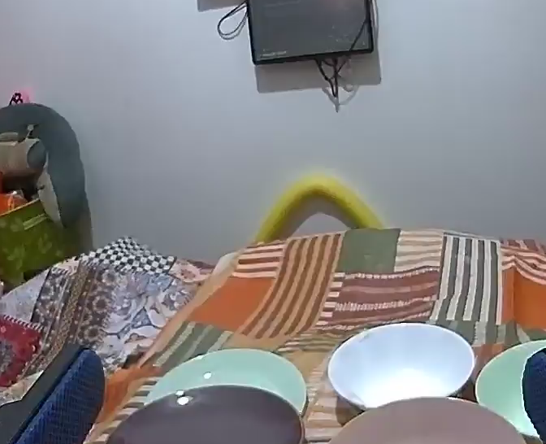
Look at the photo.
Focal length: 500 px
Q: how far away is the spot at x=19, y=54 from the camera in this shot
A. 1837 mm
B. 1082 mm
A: A
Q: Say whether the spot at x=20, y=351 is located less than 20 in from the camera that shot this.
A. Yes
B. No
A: B
